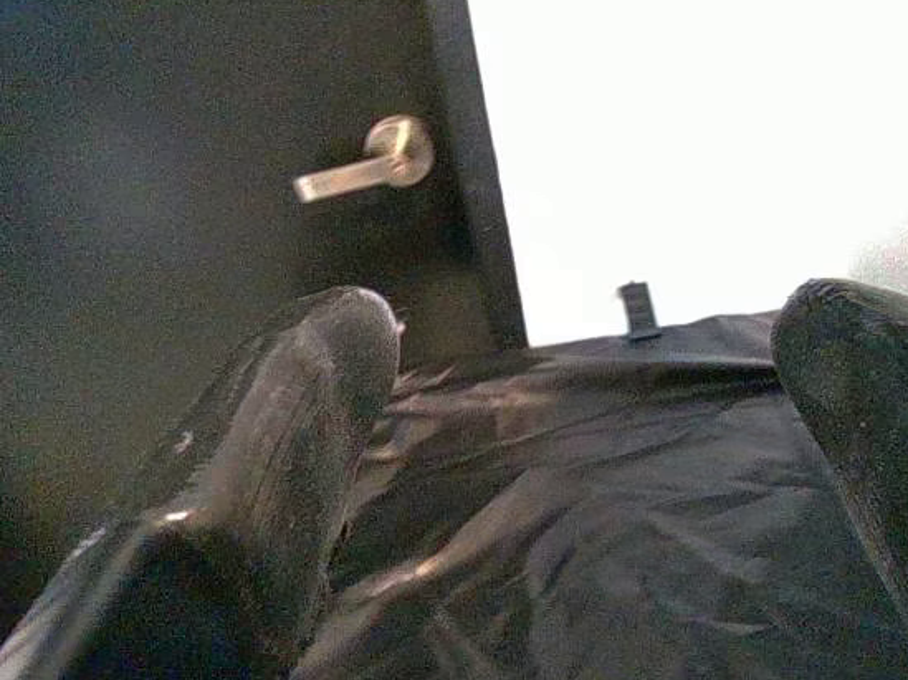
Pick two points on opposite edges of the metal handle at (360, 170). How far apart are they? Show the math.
Real span: about 13.7 cm
Edge pixels: (300, 201), (429, 136)
Span in the image = sqrt((429 - 300)^2 + (201 - 136)^2) = 144 px
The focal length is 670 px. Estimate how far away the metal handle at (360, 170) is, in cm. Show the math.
Distance from the camera = focal length * real span / span in the image = 670 * 13.7 / 144 = 63.7 cm
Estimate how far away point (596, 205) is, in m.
0.58
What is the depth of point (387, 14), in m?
0.57
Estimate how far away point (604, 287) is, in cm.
60.5
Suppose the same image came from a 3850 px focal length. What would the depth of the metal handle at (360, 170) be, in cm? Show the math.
Distance from the camera = focal length * real span / span in the image = 3850 * 13.7 / 144 = 366.3 cm
